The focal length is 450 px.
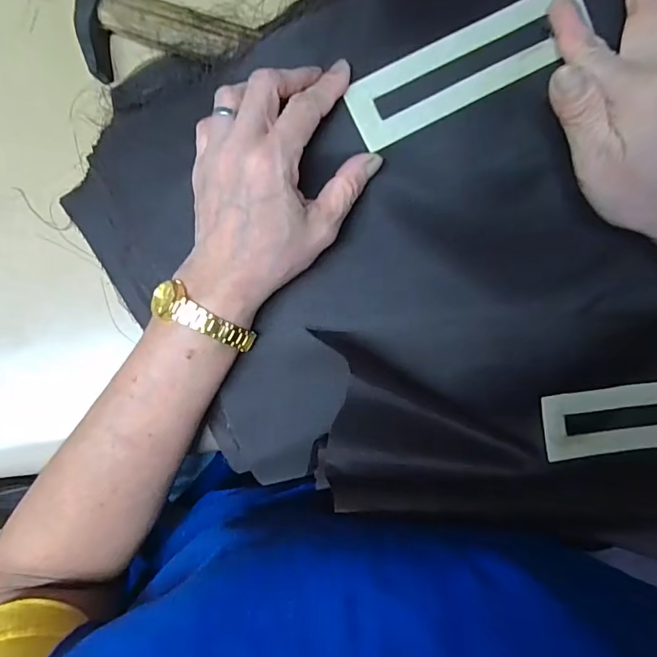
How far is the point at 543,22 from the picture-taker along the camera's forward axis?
28.1 cm

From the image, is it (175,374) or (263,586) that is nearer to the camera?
(263,586)

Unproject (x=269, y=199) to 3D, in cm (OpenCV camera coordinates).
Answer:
(-3.3, -7.0, 24.0)

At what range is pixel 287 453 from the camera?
29.0 cm

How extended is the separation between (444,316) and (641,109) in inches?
5.90

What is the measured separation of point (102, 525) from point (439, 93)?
0.32 meters

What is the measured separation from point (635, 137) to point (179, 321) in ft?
0.87

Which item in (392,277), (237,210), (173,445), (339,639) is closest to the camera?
(339,639)

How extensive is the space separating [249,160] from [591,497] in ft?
0.99

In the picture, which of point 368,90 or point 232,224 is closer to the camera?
point 232,224

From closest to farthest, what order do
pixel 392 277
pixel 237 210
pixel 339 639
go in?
pixel 339 639 < pixel 237 210 < pixel 392 277

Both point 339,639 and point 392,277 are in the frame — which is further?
point 392,277

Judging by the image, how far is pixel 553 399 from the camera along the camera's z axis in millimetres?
309

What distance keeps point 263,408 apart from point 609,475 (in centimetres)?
23.3

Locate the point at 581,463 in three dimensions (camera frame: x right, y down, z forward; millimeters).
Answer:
(164, 87, 312)

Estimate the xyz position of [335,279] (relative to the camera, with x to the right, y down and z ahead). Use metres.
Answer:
(0.003, -0.033, 0.291)

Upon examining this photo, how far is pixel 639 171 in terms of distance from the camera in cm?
24.9

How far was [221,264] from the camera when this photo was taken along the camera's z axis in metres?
0.25

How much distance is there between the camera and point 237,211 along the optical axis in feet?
0.80

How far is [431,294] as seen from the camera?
304mm

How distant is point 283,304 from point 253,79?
0.13 meters

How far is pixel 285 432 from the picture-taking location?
0.29 metres

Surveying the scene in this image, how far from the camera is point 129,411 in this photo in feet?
0.84
